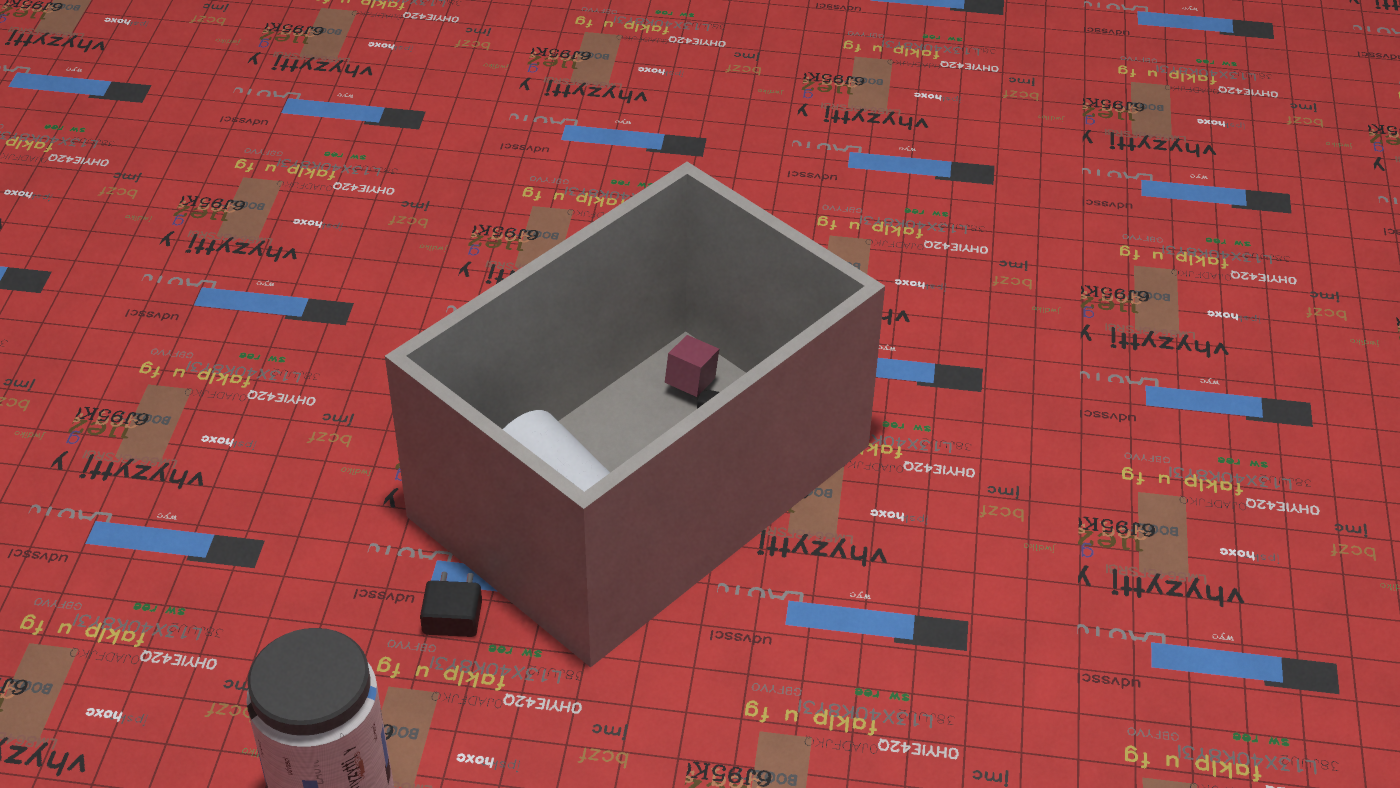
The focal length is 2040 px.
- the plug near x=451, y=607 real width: 4 cm
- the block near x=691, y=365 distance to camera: 159 cm
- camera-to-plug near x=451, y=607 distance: 145 cm
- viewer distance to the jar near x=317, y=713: 124 cm
